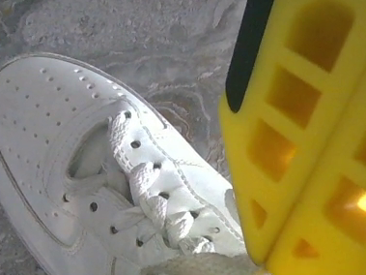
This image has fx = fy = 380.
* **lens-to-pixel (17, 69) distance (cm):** 18.7
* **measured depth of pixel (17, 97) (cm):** 18.0
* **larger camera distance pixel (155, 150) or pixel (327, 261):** pixel (155, 150)
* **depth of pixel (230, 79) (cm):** 7.7
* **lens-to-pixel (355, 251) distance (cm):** 6.2
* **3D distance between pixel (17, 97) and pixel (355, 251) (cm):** 16.4
